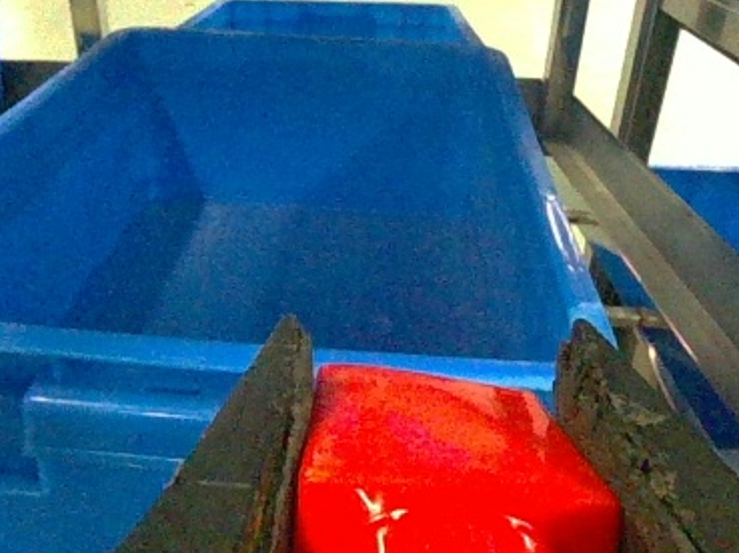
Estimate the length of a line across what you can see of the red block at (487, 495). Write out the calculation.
True span ≈ 3.0 cm
Endpoints: (297, 495), (613, 495)
Span in pixels = 613 - 297 = 316 px
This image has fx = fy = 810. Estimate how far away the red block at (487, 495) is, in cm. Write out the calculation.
Distance = focal length · true span / span in pixels = 810 · 3.0 / 316 = 7.7 cm
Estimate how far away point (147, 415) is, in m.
0.286
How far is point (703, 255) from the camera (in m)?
0.717
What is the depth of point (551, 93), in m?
1.130
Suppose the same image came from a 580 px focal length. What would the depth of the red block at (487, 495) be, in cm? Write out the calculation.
Distance = focal length · true span / span in pixels = 580 · 3.0 / 316 = 5.5 cm
